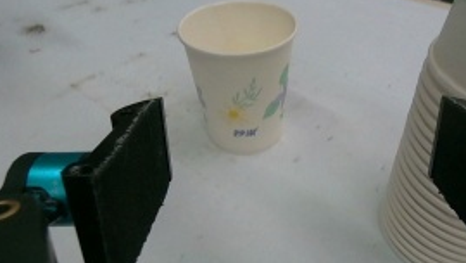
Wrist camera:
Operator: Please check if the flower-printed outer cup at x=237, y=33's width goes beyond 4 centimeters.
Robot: yep
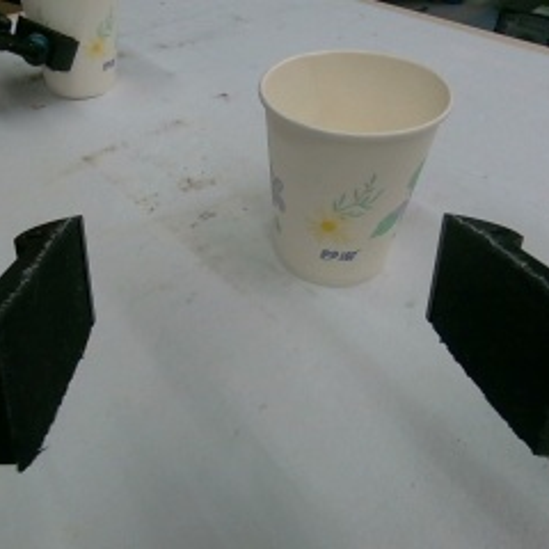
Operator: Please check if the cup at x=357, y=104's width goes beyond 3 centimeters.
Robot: yep
